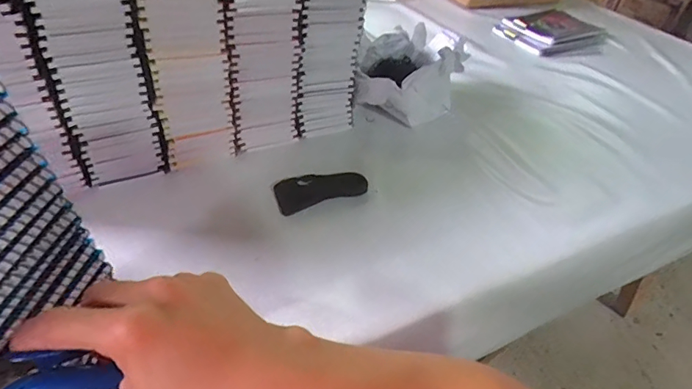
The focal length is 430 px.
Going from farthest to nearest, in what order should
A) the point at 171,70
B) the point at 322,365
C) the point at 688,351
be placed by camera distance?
the point at 688,351 → the point at 171,70 → the point at 322,365

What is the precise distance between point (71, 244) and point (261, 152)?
37.6 centimetres

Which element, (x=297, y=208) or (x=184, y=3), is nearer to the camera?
(x=184, y=3)

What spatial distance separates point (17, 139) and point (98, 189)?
0.348 metres

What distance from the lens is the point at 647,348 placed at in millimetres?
1347

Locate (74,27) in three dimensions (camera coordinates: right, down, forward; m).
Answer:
(-0.276, -0.170, 0.442)

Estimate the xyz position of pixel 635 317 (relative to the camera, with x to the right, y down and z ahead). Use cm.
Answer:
(93.5, 39.7, 140.1)

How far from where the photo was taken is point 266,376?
21.4cm

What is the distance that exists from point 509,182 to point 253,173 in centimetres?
37.4

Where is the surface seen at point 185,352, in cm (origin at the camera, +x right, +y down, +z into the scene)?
(-7.5, 7.4, 20.2)

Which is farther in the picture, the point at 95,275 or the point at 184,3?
the point at 184,3

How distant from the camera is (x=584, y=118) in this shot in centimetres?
77.9

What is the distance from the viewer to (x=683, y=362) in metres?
1.338

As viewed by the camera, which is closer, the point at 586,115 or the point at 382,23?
the point at 586,115

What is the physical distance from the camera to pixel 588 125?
29.78 inches

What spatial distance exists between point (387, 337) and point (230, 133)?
345 millimetres

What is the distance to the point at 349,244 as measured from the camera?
0.512 metres

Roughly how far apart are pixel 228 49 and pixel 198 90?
0.062 m

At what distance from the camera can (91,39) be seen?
45.5cm

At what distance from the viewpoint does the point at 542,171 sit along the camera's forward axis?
64.5 cm

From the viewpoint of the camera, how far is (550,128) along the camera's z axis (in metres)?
0.742

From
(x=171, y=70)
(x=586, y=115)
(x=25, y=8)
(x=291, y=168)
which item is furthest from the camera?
(x=586, y=115)

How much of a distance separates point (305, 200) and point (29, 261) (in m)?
0.343
